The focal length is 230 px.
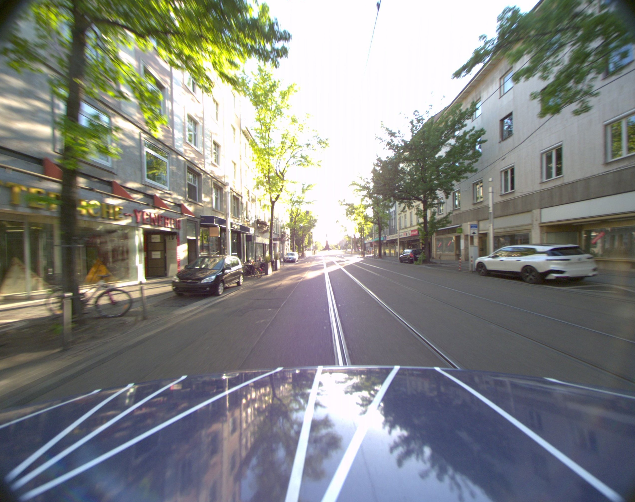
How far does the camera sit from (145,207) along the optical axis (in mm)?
9625

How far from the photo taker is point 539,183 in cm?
1450

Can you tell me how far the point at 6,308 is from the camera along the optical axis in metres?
6.87

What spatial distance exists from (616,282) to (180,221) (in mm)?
21883

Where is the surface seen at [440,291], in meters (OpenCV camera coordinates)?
(4.75, 1.58, 8.64)

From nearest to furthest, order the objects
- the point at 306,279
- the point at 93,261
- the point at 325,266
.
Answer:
the point at 306,279
the point at 93,261
the point at 325,266

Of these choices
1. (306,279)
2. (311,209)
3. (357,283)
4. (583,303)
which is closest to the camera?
(583,303)

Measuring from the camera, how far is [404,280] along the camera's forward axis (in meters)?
11.8

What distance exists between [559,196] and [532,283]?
7.79 m

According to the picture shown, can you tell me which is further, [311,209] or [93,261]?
[311,209]

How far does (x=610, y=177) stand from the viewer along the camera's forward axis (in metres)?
10.9

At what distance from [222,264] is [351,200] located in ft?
109

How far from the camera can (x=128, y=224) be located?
10.5 metres

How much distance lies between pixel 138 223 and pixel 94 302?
23.0ft

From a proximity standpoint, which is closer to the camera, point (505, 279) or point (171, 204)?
point (505, 279)

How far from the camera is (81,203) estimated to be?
845 centimetres

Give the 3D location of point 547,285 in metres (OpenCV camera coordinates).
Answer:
(9.88, 1.50, 9.58)

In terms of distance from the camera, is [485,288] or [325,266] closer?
[485,288]

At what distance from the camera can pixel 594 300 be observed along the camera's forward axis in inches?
274

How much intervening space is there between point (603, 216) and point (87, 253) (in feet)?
94.0

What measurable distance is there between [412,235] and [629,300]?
954 inches

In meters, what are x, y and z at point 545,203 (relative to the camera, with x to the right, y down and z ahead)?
(14.39, -2.99, 14.11)

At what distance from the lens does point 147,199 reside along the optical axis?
38.6 ft
